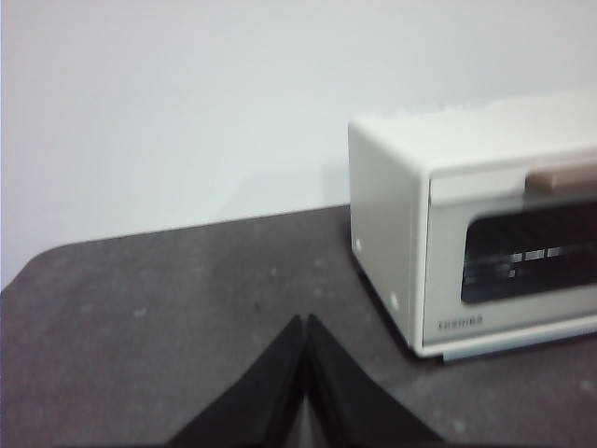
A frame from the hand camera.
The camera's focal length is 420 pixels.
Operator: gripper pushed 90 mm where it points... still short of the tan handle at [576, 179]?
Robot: yes
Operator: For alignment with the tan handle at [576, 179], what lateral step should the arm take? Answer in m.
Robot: Roughly 0.187 m right.
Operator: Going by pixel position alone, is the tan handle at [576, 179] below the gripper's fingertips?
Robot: No.
